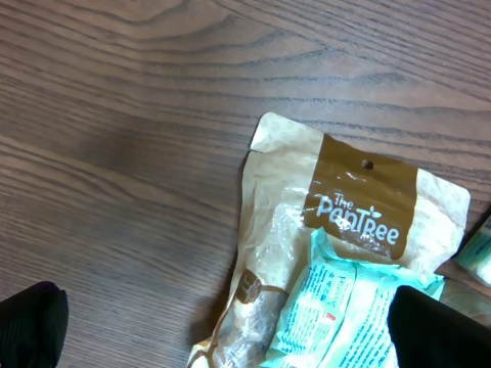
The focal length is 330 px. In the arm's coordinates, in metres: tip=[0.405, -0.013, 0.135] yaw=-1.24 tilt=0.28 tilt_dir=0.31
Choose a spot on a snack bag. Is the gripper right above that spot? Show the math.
Snack bag: at (388, 210)
Going straight down, the gripper lands at: (219, 197)
Gap right in the image ≈ 0.106 m
Gap up in the image ≈ -0.002 m
Image right, in the arm's axes = (cos(yaw), sin(yaw)) = (cos(-1.24), sin(-1.24)) = (0.325, -0.946)
Image up, in the arm's axes = (-sin(yaw), cos(yaw)) = (0.946, 0.325)
Move = gap right × image right + gap up × image up = 0.106 × (0.325, -0.946) + (-0.002) × (0.946, 0.325) = (0.033, -0.101) m
Goal = tip + move = (0.405, -0.013) + (0.033, -0.101) = (0.438, -0.114) m
Distance to move = √(0.033² + (-0.101)²) = 0.106 m
Lined up (within 0.02 m)? 0.106 ≥ 0.02, so no
